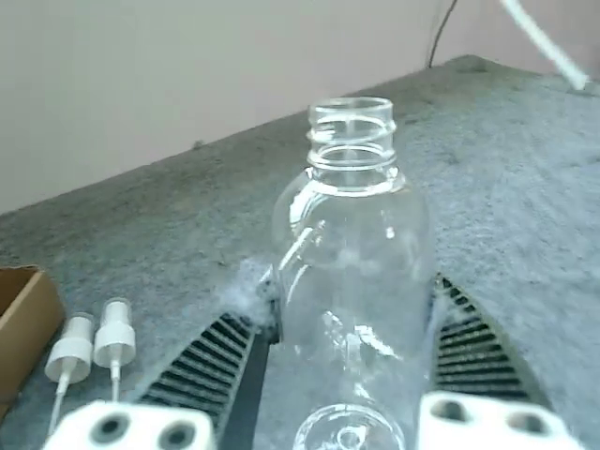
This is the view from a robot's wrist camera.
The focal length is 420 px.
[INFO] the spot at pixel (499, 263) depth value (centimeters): 29.7
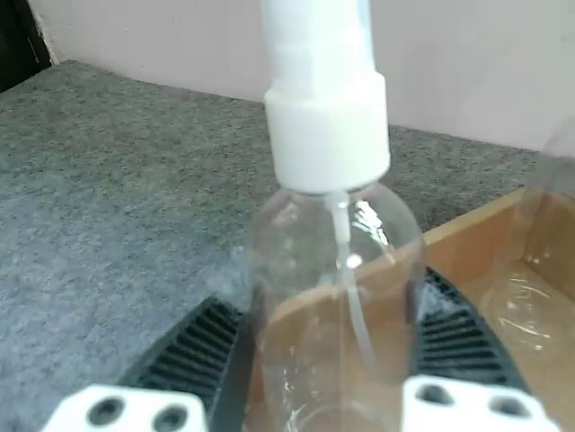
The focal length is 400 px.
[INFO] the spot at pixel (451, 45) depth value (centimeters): 24.5
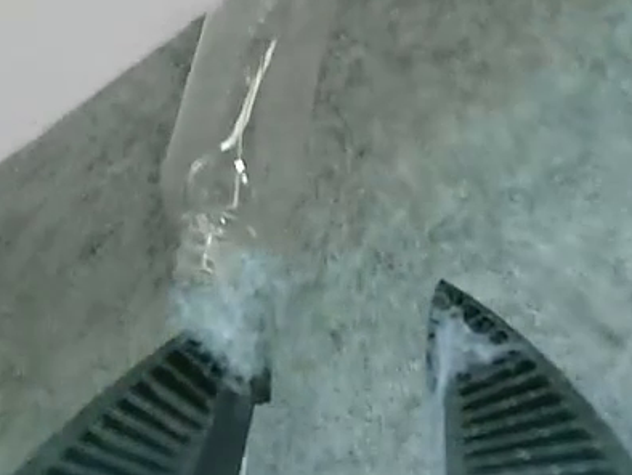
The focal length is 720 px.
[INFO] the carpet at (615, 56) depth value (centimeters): 21.7
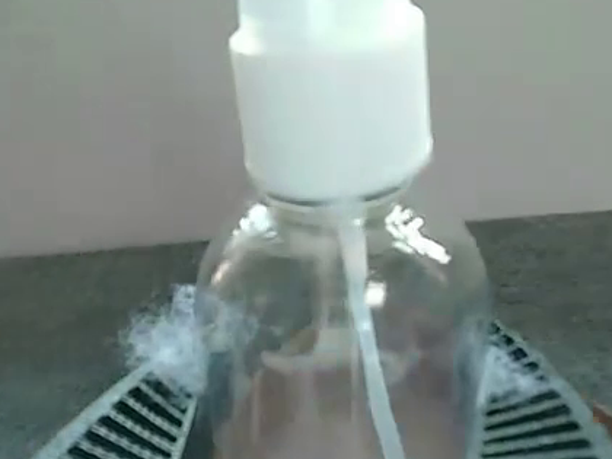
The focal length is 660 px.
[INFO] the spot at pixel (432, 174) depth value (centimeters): 40.2
